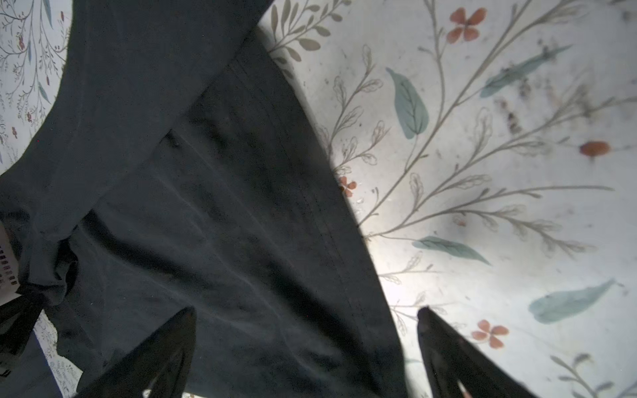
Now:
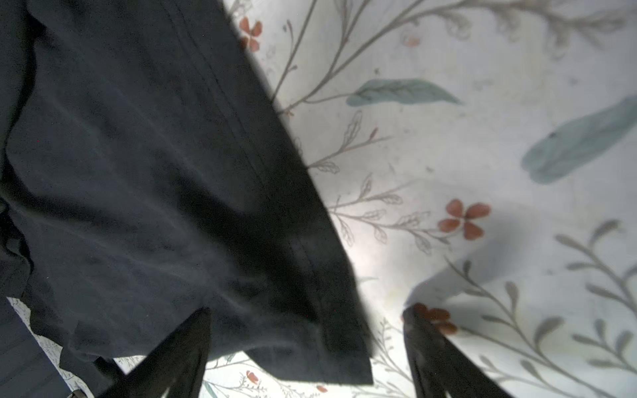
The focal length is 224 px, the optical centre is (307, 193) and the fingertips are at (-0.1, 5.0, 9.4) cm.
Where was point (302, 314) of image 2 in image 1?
[370, 387]
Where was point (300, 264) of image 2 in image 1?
[366, 346]
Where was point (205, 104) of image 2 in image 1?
[307, 221]
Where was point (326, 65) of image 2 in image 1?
[400, 219]
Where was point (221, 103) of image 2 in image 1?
[320, 224]
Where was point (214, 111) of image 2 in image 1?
[313, 227]
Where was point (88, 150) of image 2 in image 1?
[183, 219]
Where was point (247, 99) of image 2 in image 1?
[340, 227]
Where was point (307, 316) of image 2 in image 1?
[373, 390]
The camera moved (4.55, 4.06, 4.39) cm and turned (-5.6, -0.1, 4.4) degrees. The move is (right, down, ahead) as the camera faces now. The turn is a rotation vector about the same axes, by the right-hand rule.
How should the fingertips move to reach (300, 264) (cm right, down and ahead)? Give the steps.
In image 1: (366, 346)
Lens distortion: small
Without the rotation = (366, 346) rotated by (5.6, 0.1, -4.4) degrees = (373, 311)
Shift in x = 373 - 300 = 73 px
Pixels from centre = 373 - 307 = 66 px
Depth = (focal length · move right - pixels from centre · move ahead) / shift = (224 · 4.55 - 66 · 4.39) / 73 = (1019.2 - 289.74) / 73 = 729.46 / 73 = 10.0 cm
Right of the camera ≈ -0.3 cm
Down from the camera ≈ 3.0 cm
From the fingertips = (right, down, depth) - fingertips = (-0.3, 3.0, 10.0) - (-0.1, 5.0, 9.4) = (-0.2, -2.0, 0.6) cm
Between the fingers? maybe
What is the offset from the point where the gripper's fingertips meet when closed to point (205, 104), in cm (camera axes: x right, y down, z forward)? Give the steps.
In image 1: (307, 221)
Lens distortion: small
Without the rotation = (307, 221) rotated by (5.6, 0.1, -4.4) degrees = (309, 199)
Shift in x = 309 - 205 = 104 px
Pixels from centre = 309 - 307 = 2 px
Depth = (focal length · move right - pixels from centre · move ahead) / shift = (224 · 4.55 - 2 · 4.39) / 104 = (1019.2 - 8.78) / 104 = 1010.42 / 104 = 9.7 cm
Right of the camera ≈ -4.4 cm
Down from the camera ≈ -3.6 cm
From the fingertips = (right, down, depth) - fingertips = (-4.4, -3.6, 9.7) - (-0.1, 5.0, 9.4) = (-4.3, -8.6, 0.3) cm
Between the fingers? no
